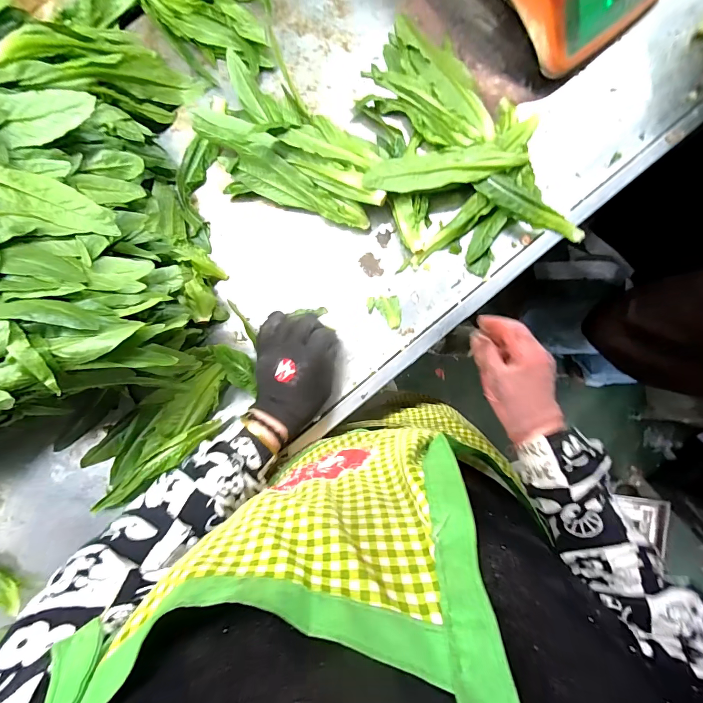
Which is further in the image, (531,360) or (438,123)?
(438,123)

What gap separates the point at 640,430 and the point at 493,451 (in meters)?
1.159

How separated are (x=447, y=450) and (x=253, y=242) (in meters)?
0.386

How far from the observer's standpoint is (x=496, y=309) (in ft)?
3.988

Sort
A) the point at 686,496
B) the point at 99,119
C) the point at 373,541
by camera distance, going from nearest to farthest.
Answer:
1. the point at 373,541
2. the point at 99,119
3. the point at 686,496

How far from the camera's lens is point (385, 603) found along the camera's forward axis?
173 mm

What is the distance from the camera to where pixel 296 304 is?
508mm

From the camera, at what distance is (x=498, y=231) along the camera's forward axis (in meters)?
0.487

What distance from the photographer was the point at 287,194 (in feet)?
1.589

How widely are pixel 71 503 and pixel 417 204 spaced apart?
1.981 feet

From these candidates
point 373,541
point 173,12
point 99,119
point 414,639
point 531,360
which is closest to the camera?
point 414,639

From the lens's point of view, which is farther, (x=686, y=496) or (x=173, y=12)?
(x=686, y=496)

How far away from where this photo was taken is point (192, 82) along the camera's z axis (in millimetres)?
509

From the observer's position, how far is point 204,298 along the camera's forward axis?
1.539 feet

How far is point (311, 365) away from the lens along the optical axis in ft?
1.411

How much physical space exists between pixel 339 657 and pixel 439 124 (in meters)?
0.551

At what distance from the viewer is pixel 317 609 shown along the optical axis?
0.530 ft

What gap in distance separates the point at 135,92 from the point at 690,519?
176.2cm

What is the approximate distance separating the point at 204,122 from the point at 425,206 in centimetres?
29.6

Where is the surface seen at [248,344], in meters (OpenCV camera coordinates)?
(-0.138, -0.010, 0.499)

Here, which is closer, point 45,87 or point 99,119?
point 45,87

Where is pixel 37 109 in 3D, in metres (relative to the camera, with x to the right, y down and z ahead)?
(-0.303, -0.234, 0.360)

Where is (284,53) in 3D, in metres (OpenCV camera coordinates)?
(-0.092, -0.408, 0.509)
